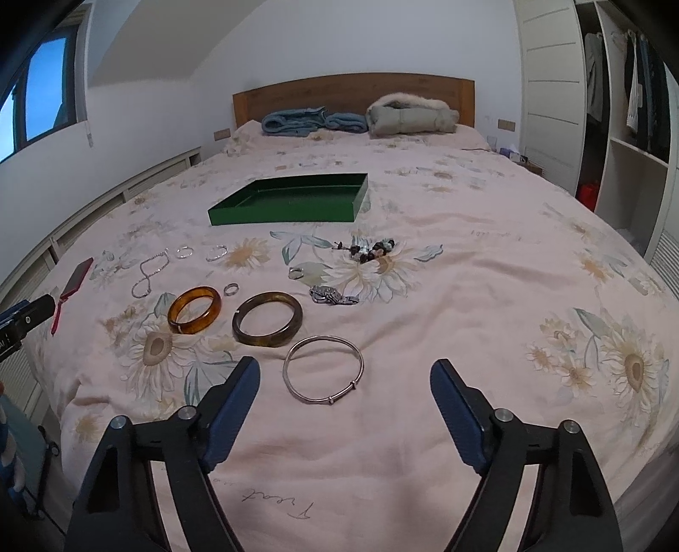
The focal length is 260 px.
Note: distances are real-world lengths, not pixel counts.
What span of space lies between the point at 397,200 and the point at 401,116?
109.9cm

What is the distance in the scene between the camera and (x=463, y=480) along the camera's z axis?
130 mm

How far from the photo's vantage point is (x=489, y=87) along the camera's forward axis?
1.334 meters

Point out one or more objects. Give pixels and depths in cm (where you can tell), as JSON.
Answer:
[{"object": "metal watch band", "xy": [333, 296]}, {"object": "dark brown bangle", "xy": [267, 319]}, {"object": "thin silver bangle", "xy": [323, 368]}, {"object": "empty green tray", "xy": [279, 212], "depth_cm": 43.8}, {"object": "bead bracelet", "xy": [368, 250]}, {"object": "amber bangle", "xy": [194, 309]}]

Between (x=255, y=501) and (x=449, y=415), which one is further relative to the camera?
(x=255, y=501)

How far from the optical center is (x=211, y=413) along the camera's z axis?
0.067 meters

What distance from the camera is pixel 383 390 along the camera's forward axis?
0.653ft

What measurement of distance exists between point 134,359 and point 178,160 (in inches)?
84.25

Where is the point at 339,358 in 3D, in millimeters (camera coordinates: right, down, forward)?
(-5, 61, 227)

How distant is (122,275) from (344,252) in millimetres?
444

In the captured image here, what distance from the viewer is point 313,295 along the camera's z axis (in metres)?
0.289

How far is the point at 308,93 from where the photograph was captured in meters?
1.530

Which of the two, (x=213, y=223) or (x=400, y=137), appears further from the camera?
(x=400, y=137)

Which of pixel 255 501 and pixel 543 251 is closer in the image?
pixel 255 501

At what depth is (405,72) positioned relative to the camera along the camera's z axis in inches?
53.85

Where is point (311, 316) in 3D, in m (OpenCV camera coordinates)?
(-0.035, 0.027, 0.265)

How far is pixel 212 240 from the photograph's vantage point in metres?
0.425

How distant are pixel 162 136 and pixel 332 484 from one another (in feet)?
7.445
